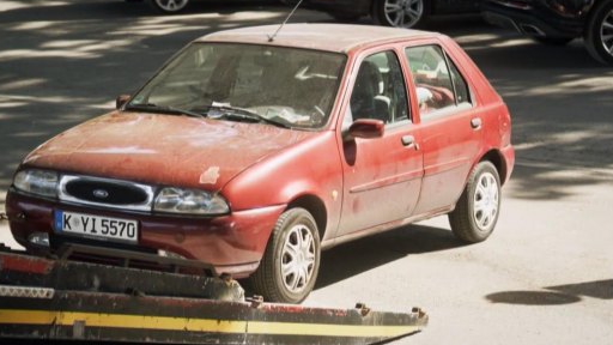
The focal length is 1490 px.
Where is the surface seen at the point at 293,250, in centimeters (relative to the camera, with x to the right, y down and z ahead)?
(-7, 42, 805)

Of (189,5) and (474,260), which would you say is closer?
(474,260)

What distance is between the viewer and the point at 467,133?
31.6ft

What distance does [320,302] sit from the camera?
8.52m

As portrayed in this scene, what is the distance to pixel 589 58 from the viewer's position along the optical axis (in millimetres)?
17523

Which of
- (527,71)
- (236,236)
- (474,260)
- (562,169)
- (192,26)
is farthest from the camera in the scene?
(192,26)

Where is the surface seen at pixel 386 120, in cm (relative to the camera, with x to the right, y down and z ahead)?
(48, -31, 900)

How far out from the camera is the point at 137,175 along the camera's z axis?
25.3 feet

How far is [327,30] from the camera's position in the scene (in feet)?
31.3

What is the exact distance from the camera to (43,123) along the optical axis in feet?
44.3

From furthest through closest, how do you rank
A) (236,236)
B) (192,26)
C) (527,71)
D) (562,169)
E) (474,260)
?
(192,26) > (527,71) > (562,169) > (474,260) > (236,236)

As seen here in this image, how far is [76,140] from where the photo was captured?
828 centimetres

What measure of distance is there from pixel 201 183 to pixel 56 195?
0.83 meters

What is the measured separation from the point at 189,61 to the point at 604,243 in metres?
3.05

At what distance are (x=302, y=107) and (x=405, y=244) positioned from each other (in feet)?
5.74

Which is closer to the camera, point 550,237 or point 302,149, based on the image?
point 302,149

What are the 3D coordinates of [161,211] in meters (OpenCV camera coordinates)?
(-0.74, 0.20, 7.62)

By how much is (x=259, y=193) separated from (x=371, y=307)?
3.79ft

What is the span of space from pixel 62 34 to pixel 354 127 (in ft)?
36.5

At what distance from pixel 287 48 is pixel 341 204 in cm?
112

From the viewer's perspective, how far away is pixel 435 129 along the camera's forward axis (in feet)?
30.6

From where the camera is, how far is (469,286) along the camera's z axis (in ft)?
29.2

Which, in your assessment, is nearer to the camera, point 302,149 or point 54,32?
point 302,149
